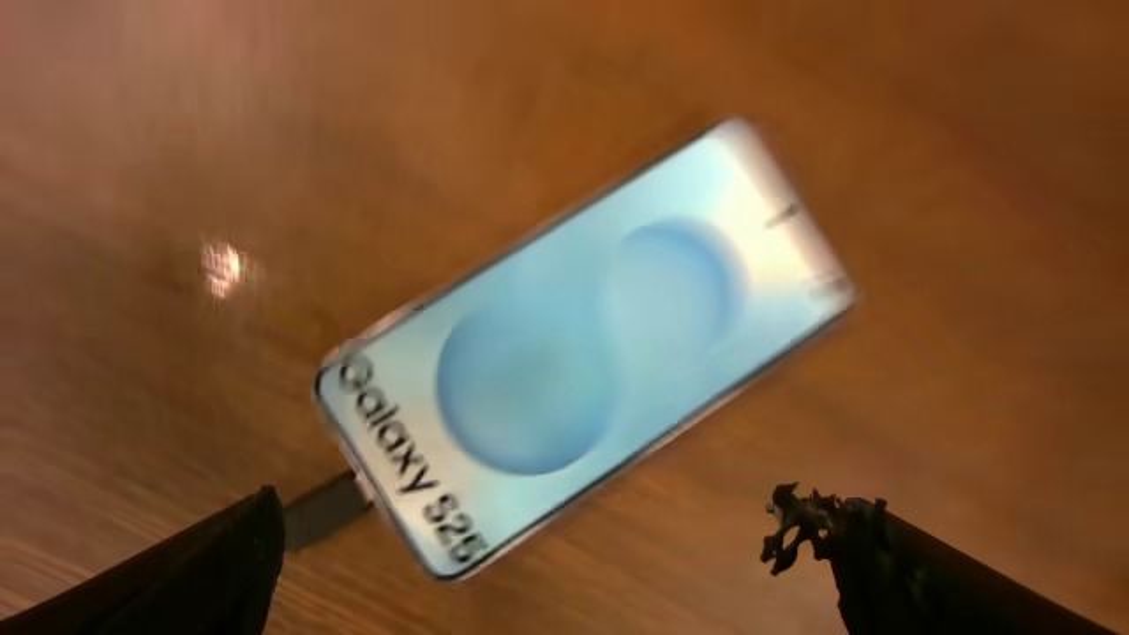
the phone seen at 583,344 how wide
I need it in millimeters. 70 millimeters
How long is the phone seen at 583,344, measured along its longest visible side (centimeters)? 15.5 centimeters
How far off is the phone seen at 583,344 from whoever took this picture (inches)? 6.4 inches
